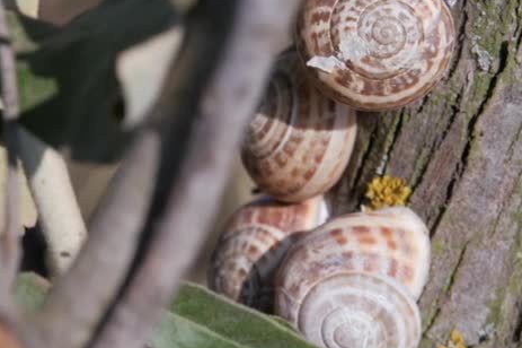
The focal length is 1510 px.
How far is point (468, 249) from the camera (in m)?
0.16
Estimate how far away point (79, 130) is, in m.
0.12
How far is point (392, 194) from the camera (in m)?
0.16
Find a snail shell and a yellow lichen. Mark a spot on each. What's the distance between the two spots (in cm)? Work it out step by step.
Snail shell: pixel (297, 137), depth ≈ 16.7 cm
Yellow lichen: pixel (387, 192), depth ≈ 16.3 cm
Offset across the image ≈ 1.1 cm
Depth offset = 16.7 − 16.3 = 0.4 cm
Total distance = √(offset across the image² + depth offset²) = √(1.1² + 0.4²) = 1.2 cm
